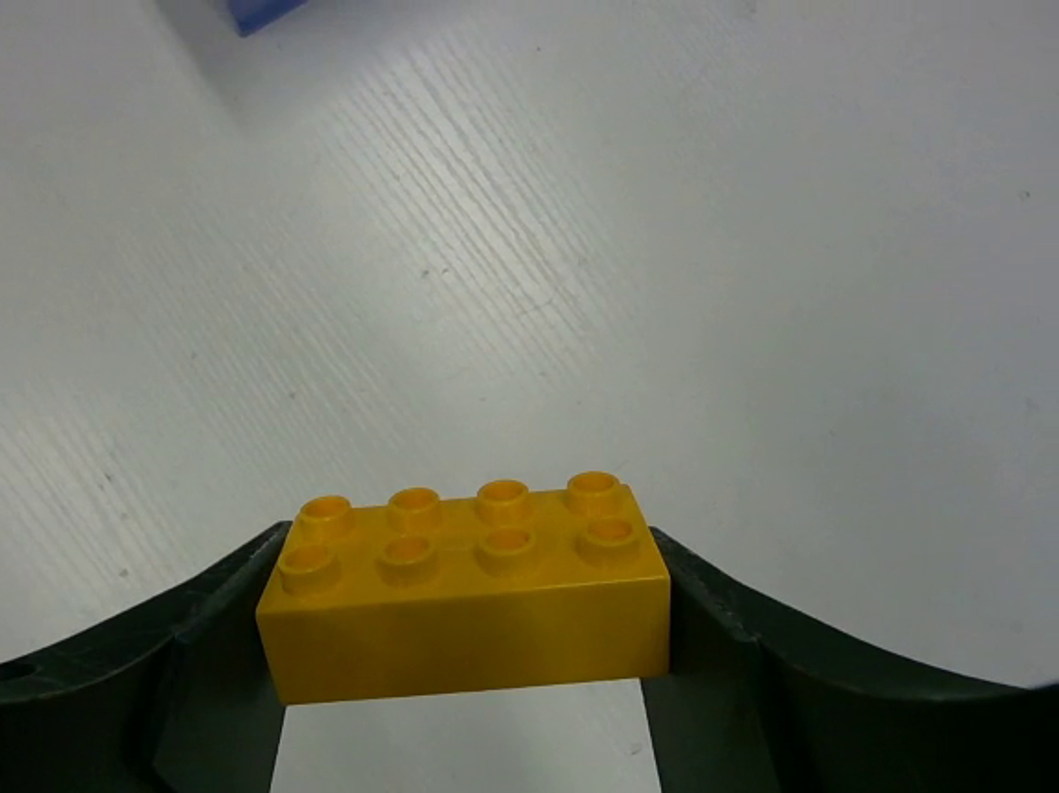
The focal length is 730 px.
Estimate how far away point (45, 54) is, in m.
0.275
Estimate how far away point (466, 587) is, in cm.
10.9
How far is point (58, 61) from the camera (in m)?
0.275
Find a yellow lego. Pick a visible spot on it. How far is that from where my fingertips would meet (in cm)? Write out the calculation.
Where the fingertips would meet: pixel (463, 540), depth ≈ 14.9 cm
Yellow lego: pixel (512, 587), depth ≈ 10.9 cm
Ahead = object depth - fingertip depth = 10.9 - 14.9 = -4.0 cm
Right of the fingertips ≈ 0.7 cm
Down from the fingertips ≈ 0.2 cm
Straight-line distance = sqrt(ahead^2 + right^2 + down^2) = sqrt((-4.0)^2 + 0.7^2 + 0.2^2) = 4.1 cm
